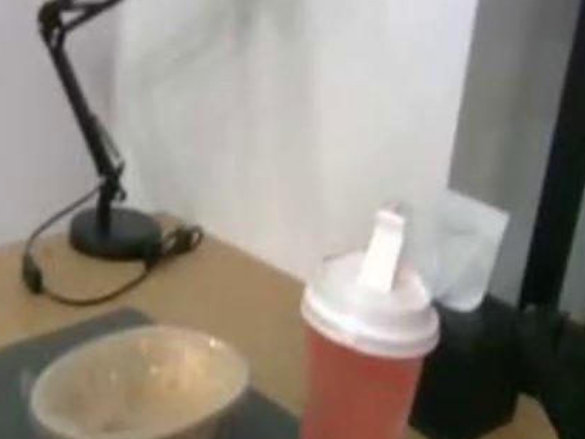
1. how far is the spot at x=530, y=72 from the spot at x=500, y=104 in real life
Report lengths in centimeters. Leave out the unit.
7.0
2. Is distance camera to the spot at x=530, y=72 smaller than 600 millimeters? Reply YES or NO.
NO
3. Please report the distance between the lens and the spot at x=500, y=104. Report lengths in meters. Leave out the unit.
0.985
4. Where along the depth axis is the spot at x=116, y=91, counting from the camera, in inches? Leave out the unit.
52.6
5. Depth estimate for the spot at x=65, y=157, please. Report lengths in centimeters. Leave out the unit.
135.6
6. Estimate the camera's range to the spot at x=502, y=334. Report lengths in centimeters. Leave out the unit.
74.3
